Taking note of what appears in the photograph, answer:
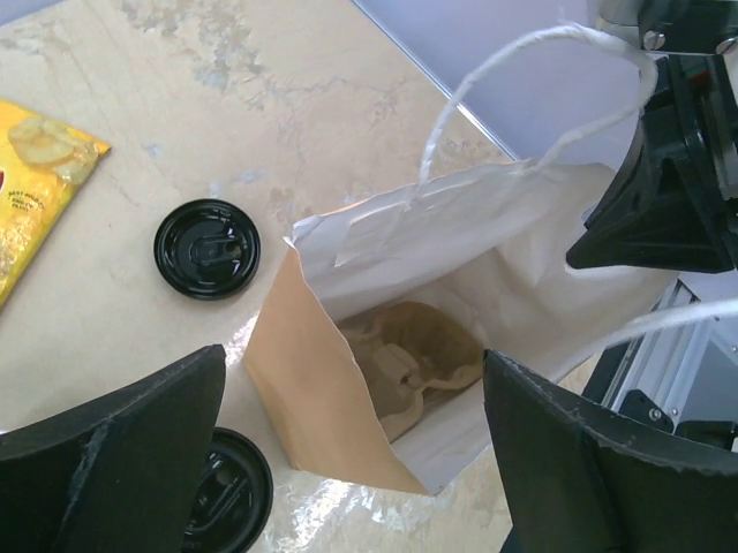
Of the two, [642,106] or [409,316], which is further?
[409,316]

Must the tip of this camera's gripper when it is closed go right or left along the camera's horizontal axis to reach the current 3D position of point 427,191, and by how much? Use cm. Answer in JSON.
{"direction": "right", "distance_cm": 3.4}

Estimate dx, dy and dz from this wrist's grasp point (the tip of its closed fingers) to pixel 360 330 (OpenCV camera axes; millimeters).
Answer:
(-7, 21, 263)

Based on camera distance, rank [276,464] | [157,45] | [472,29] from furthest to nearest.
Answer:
[472,29], [157,45], [276,464]

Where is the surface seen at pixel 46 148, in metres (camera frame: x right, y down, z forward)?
(-0.286, -0.115, 0.386)

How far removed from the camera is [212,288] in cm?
39.6

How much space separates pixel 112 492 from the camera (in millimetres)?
81

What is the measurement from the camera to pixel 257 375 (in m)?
0.373

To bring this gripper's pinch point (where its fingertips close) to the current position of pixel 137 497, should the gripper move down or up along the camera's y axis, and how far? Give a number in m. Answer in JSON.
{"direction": "down", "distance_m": 0.019}

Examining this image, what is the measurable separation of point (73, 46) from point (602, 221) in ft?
1.675

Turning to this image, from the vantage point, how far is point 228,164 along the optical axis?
46.3 centimetres

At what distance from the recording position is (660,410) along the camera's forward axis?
0.549 m

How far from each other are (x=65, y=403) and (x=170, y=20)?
0.408 m

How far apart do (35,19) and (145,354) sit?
1.153 feet

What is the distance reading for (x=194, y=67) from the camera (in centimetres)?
48.2

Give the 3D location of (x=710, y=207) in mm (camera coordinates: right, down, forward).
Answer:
(137, -30, 182)

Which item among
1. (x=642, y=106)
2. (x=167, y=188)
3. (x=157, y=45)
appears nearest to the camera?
(x=642, y=106)

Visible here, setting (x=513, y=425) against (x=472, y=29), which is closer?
(x=513, y=425)

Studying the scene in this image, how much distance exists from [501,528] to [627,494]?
45.3 centimetres

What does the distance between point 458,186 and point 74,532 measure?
0.207 meters

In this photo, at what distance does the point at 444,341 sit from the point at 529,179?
0.697ft

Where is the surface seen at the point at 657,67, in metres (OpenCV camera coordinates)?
(0.110, -0.084, 0.174)

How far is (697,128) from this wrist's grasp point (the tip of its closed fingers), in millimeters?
146

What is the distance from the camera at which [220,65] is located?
493 millimetres

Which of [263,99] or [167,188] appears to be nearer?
[167,188]

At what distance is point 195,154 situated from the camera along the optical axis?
0.453m

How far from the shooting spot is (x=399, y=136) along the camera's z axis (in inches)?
21.66
